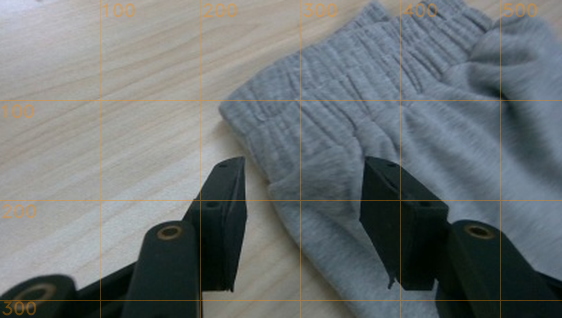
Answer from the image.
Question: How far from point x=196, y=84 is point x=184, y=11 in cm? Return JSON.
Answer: {"value_cm": 4.6}

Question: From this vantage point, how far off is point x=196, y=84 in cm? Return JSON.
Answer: {"value_cm": 15.4}

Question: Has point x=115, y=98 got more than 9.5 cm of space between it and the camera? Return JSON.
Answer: {"value": true}

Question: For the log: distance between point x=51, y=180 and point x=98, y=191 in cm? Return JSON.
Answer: {"value_cm": 1.9}

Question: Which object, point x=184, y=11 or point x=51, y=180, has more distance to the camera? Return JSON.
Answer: {"value": "point x=184, y=11"}

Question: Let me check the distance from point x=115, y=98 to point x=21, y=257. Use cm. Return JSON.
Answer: {"value_cm": 7.5}

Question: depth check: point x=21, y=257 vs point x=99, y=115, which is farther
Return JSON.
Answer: {"value": "point x=99, y=115"}

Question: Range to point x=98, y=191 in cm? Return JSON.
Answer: {"value_cm": 12.7}

